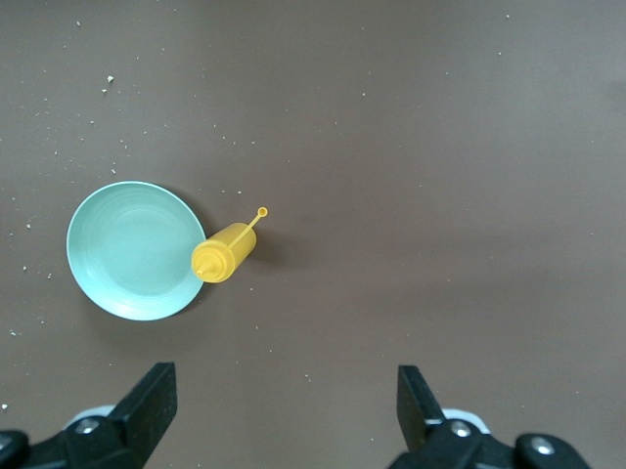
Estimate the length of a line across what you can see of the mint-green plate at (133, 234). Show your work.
Actual size ≈ 19.7 cm
Edge pixels: (135, 182), (135, 319)
Apparent size = 319 − 182 = 137 px
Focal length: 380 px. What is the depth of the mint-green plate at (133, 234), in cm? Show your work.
Depth = focal length × actual size ÷ apparent size = 380 × 19.7 ÷ 137 = 54.6 cm
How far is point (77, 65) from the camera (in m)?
0.50
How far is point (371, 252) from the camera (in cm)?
54.5
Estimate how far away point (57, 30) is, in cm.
49.7
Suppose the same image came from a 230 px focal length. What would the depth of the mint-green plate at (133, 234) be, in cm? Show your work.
Depth = focal length × actual size ÷ apparent size = 230 × 19.7 ÷ 137 = 33.1 cm
